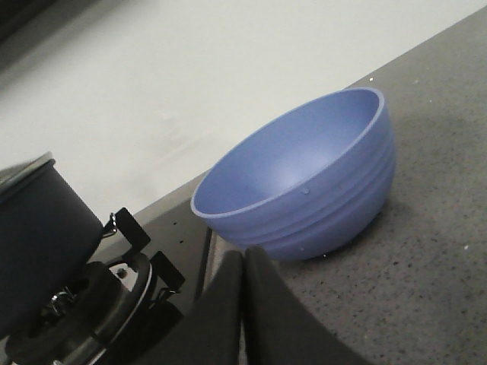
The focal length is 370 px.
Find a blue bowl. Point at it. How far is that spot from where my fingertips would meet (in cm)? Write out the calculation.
Where the fingertips would meet: pixel (248, 275), depth ≈ 11.7 cm
Blue bowl: pixel (297, 190), depth ≈ 19.1 cm
Forward = object depth - fingertip depth = 19.1 - 11.7 = 7.4 cm
Right of the fingertips ≈ 2.5 cm
Down from the fingertips ≈ -2.4 cm
Straight-line distance = √(forward² + right² + down²) = √(7.4² + 2.5² + (-2.4)²) = 8.2 cm
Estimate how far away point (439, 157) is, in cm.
27.5
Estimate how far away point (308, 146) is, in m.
0.332
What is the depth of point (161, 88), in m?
0.571
